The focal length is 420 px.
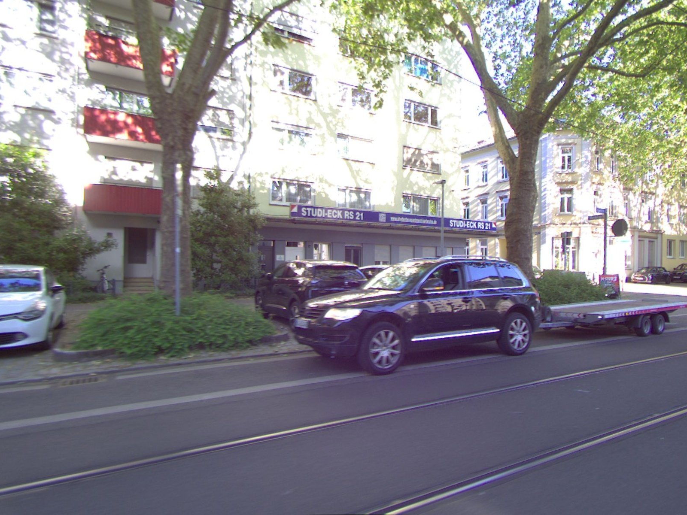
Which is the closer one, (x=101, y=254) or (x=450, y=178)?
(x=101, y=254)

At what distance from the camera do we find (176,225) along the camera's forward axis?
904cm

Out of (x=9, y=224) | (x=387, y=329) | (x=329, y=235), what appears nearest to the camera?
(x=387, y=329)

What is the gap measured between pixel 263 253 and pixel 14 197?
994cm

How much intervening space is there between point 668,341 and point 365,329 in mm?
6487

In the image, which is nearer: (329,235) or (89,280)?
(89,280)

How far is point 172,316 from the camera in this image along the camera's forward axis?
7.82 metres

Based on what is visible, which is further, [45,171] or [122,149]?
[122,149]

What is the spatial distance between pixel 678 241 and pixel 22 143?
5428cm

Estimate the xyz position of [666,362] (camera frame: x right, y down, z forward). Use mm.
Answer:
(5040, 1565, 6406)

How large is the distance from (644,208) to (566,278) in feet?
114

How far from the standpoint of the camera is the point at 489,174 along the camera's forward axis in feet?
133

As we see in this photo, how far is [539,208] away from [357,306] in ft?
112

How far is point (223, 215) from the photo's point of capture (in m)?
16.8

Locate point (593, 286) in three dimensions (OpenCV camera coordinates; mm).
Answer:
(7902, 862, 13080)

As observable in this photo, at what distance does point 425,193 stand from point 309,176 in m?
8.04

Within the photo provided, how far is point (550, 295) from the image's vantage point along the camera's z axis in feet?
42.4

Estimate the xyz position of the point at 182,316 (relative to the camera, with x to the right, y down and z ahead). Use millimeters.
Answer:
(-2969, 1038, 7916)

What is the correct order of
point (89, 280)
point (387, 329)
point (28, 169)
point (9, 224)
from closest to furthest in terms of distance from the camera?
point (387, 329)
point (9, 224)
point (28, 169)
point (89, 280)

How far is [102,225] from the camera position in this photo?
17938mm

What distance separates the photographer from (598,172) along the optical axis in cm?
3545

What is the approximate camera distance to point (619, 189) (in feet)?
121

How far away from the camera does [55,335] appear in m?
7.78
